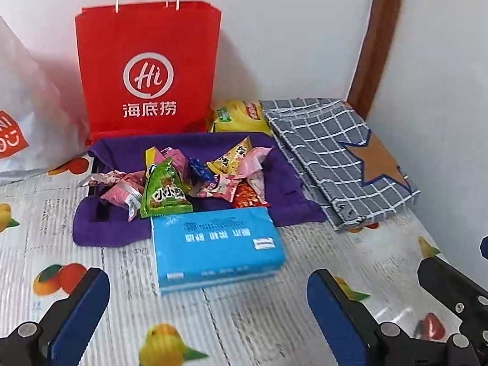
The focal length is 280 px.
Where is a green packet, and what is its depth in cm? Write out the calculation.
Location: (163, 197)
Endpoints: (161, 162), (166, 214)
Apparent span = sqrt((166 - 161)^2 + (214 - 162)^2) = 52 px
Actual span ≈ 6.6 cm
Depth = focal length * actual span / apparent span = 280 * 6.6 / 52 = 35.5 cm
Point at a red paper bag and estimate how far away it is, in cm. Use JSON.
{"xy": [146, 57], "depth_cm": 40.0}
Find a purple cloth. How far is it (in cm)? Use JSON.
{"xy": [100, 224], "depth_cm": 35.2}
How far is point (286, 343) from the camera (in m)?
0.29
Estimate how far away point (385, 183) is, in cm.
48.8
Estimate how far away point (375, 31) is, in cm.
52.8
